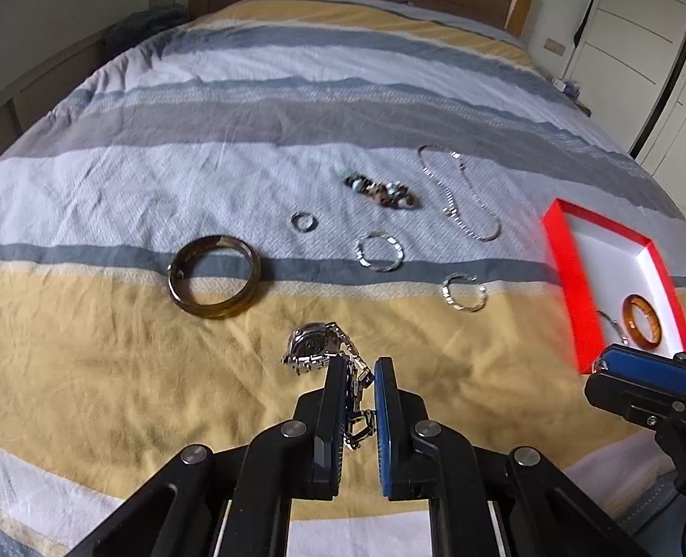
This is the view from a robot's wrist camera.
does the camera sit more than 0.14 m from the spot at pixel 527,301
(yes/no)

yes

Give me the depth of the spot at pixel 516,142. I need it in m.

0.462

At what distance from the camera does the silver watch at 313,345 appear in m?

0.133

Let me know the depth of the spot at pixel 550,52. I need it in m.

1.359

distance from camera to the spot at pixel 123,115 in m?

0.394

